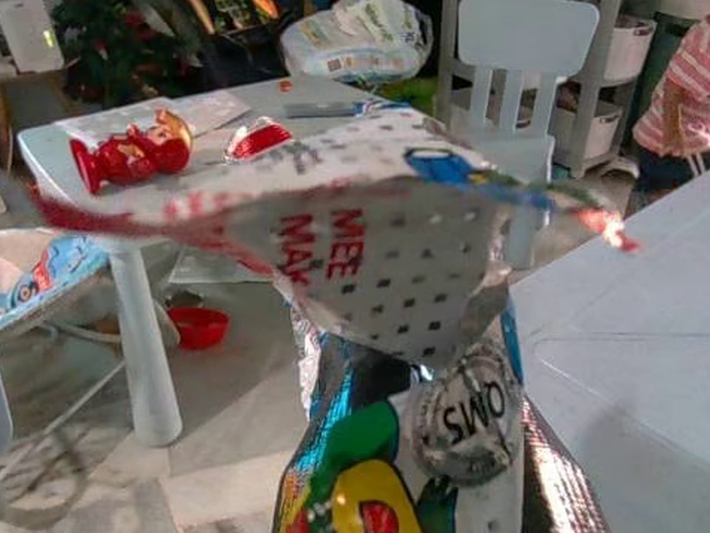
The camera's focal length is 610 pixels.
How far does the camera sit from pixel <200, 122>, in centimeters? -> Approx. 124.2 cm
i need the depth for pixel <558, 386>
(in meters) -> Approx. 0.222 m
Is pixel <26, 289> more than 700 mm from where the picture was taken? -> Yes
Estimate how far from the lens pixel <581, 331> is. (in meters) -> Approx. 0.251 m
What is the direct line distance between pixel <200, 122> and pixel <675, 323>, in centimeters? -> Approx. 113.0 cm
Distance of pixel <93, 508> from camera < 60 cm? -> No
